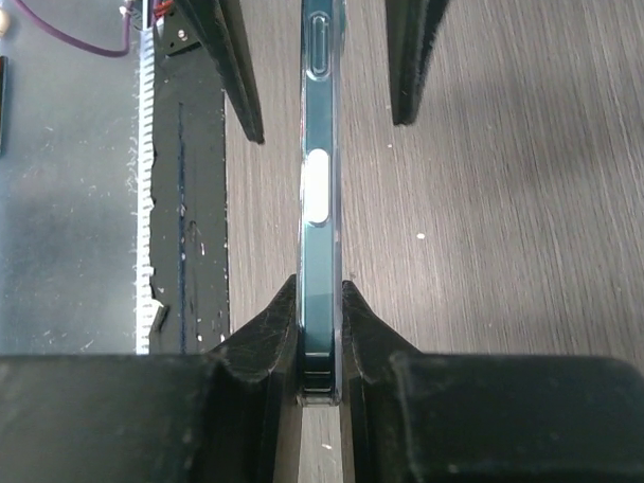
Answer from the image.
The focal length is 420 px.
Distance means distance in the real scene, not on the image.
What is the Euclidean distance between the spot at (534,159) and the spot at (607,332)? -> About 12.4 cm.
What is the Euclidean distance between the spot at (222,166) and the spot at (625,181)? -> About 34.0 cm.
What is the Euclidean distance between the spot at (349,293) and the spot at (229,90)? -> About 8.1 cm.
